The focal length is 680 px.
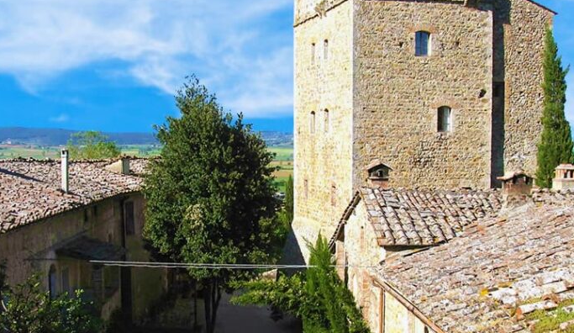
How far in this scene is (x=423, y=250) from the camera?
541 inches

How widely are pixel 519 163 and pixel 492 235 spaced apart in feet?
45.5

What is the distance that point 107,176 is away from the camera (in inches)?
962

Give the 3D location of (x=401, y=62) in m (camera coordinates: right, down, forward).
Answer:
(4.11, -3.73, 24.32)

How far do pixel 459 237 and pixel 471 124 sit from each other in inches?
477

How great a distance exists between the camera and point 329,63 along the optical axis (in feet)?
84.5

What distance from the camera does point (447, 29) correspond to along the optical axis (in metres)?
24.7

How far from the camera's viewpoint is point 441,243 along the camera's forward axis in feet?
45.4

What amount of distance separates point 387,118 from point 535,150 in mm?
6414

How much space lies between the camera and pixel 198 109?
2067cm

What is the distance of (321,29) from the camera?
86.1 feet

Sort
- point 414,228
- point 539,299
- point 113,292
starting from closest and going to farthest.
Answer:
1. point 539,299
2. point 414,228
3. point 113,292

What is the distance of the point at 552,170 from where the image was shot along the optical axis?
2546 cm

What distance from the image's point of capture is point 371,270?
45.7 ft

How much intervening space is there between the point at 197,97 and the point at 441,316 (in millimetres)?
13575

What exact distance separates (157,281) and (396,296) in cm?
1644

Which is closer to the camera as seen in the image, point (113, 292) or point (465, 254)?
point (465, 254)

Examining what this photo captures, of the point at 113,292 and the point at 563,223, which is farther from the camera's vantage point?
the point at 113,292

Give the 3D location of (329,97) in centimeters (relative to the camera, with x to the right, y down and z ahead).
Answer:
(164, -261, 2586)

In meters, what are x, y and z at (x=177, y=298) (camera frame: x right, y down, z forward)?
(-4.44, 5.39, 27.79)

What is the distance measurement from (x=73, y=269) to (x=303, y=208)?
1353 cm

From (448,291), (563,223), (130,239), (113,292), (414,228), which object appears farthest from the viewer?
(130,239)

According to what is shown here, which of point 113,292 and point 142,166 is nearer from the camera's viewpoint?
point 113,292
